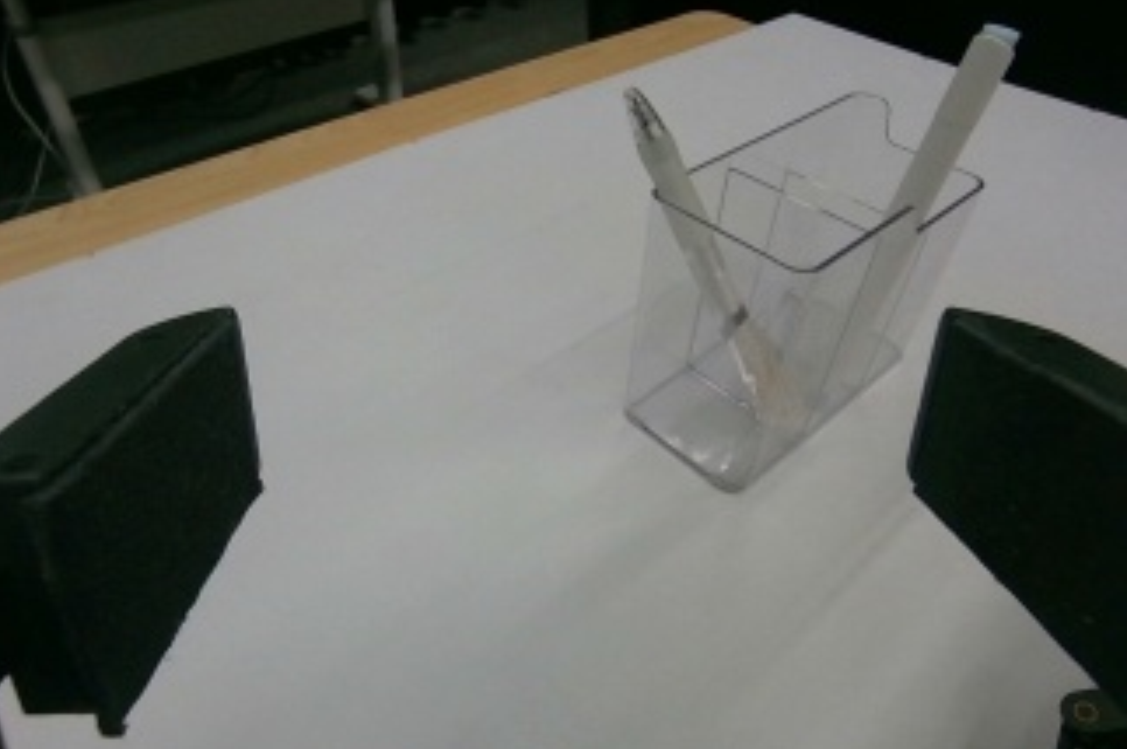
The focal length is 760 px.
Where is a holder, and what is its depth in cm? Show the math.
Location: (799, 190)
Endpoints: (648, 429), (890, 143)
Size in pixels = √((890 − 648)² + (429 − 143)²) = 375 px
Physical size ≈ 15.3 cm
Distance = focal length × physical size ÷ size in pixels = 760 × 15.3 ÷ 375 = 31.0 cm
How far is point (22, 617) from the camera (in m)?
0.063
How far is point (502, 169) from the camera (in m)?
0.467
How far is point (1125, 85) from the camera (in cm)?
72.6
